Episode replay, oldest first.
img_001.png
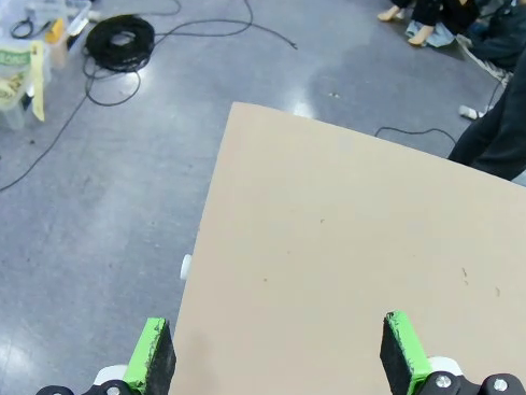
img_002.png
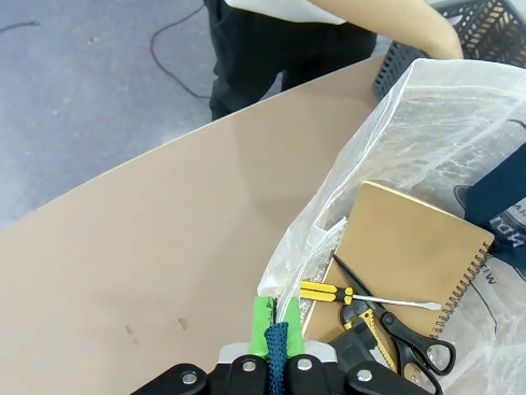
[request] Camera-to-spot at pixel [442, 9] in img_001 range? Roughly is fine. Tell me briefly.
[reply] Close to 222 cm.
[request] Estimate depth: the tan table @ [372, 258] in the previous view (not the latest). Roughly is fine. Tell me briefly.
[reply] Maybe 43 cm.
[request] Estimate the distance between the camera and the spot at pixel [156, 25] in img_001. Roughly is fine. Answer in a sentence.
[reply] The camera is 189 cm from the spot at pixel [156, 25] in img_001.
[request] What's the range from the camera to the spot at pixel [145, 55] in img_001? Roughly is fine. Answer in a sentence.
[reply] It's about 176 cm away.
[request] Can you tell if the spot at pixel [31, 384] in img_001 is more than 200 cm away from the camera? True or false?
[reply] false
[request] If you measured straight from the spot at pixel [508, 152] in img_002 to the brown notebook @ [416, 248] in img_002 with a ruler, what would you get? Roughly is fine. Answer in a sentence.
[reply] They're about 12 cm apart.
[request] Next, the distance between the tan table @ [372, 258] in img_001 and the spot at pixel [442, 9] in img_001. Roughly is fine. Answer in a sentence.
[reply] They're about 249 cm apart.
